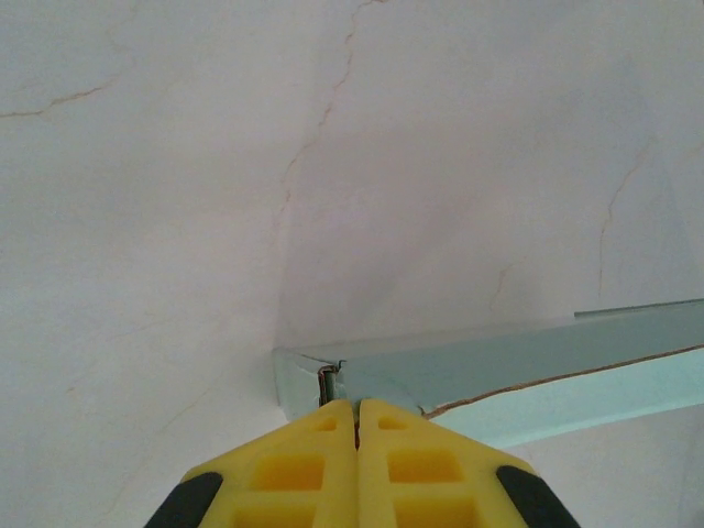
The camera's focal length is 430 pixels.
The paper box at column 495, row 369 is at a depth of 11 cm.
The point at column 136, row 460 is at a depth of 20 cm.
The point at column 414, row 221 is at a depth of 29 cm.
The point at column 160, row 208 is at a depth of 22 cm.
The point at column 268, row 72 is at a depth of 26 cm.
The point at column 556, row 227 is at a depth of 34 cm.
